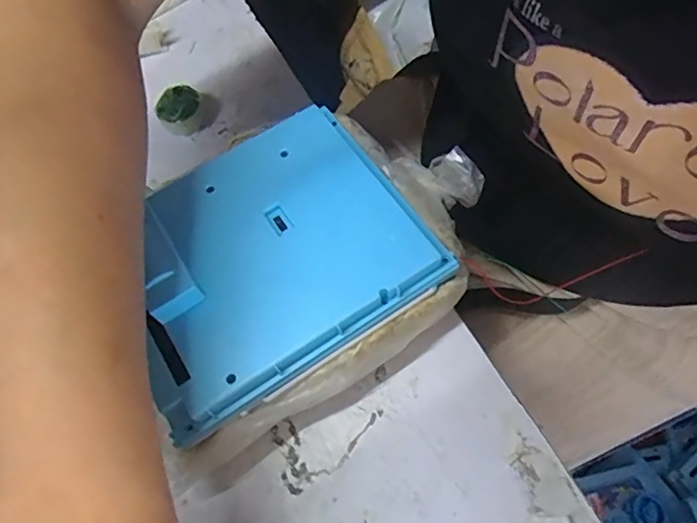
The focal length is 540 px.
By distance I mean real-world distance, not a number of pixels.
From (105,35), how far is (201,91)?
18.9cm

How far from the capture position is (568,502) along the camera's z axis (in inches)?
10.52

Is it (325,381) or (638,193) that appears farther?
(325,381)

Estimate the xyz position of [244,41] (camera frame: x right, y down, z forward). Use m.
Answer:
(-0.081, -0.171, 0.419)

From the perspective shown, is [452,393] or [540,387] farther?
[540,387]

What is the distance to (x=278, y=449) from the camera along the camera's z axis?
11.34 inches

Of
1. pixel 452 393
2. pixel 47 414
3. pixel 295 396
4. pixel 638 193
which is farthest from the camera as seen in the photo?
pixel 452 393

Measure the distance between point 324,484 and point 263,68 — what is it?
0.29 meters

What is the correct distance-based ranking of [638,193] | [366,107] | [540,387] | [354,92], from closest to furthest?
[638,193] < [540,387] < [366,107] < [354,92]

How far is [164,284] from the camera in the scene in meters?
0.25

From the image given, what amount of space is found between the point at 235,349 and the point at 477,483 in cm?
14.1

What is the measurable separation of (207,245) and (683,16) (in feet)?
0.72

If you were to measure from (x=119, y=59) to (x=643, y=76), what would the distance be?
0.20 metres

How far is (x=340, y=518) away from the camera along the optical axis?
0.895 feet

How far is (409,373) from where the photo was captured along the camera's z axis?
30.0 centimetres

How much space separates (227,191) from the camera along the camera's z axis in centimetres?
28.9

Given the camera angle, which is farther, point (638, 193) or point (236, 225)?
point (236, 225)

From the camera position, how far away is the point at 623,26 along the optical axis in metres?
0.18

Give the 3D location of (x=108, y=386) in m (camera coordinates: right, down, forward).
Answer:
(-0.081, 0.042, 0.182)

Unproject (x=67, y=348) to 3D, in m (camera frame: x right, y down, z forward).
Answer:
(-0.092, 0.028, 0.177)

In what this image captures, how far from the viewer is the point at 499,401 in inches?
11.48

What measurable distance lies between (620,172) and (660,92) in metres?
0.05

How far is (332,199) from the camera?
28.3 centimetres
